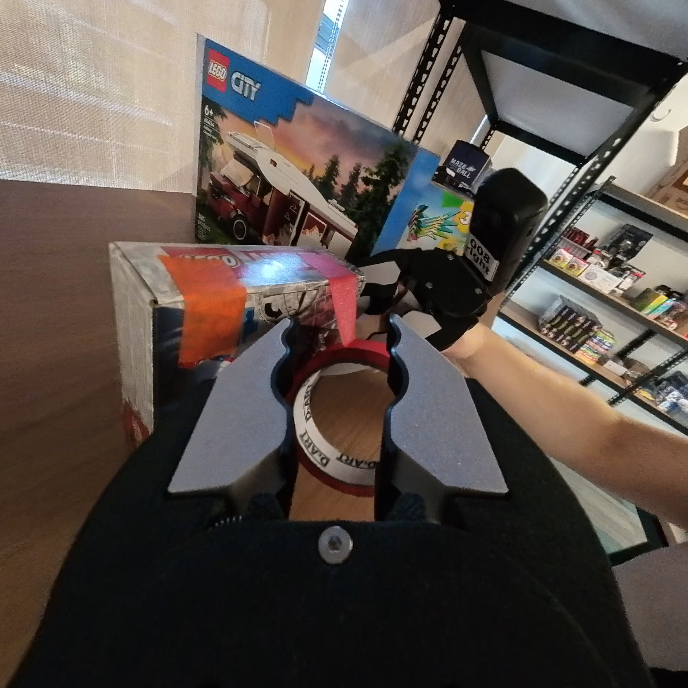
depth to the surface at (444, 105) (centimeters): 114
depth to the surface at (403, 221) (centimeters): 32
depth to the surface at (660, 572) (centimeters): 28
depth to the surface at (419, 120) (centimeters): 106
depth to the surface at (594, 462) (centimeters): 35
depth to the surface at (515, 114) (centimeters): 157
